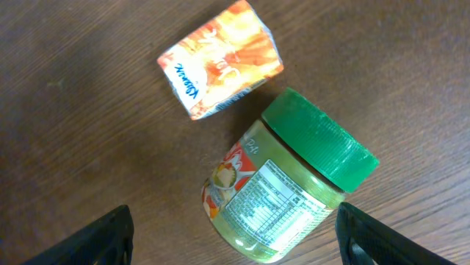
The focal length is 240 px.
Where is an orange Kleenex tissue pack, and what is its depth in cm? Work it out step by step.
Location: (222, 61)
Edge pixels: (174, 93), (268, 30)
Size in the image = √((268 − 174)² + (93 − 30)²) = 113 px
Real size ≈ 7.9 cm
Distance from the camera = focal length × real size / size in the image = 240 × 7.9 / 113 = 16.8 cm
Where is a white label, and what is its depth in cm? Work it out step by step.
Location: (276, 212)
Edge pixels: (244, 186), (304, 236)
Size in the image = √((304 − 244)² + (236 − 186)²) = 78 px
Real size ≈ 4.1 cm
Distance from the camera = focal length × real size / size in the image = 240 × 4.1 / 78 = 12.6 cm
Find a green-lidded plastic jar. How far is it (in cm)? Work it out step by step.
Location: (286, 175)
Edge pixels: (226, 239), (335, 123)
Size in the image = √((335 − 226)² + (239 − 123)²) = 159 px
Real size ≈ 8.0 cm
Distance from the camera = focal length × real size / size in the image = 240 × 8.0 / 159 = 12.1 cm
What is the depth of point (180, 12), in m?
0.192
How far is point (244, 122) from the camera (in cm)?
18.5
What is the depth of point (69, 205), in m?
0.237
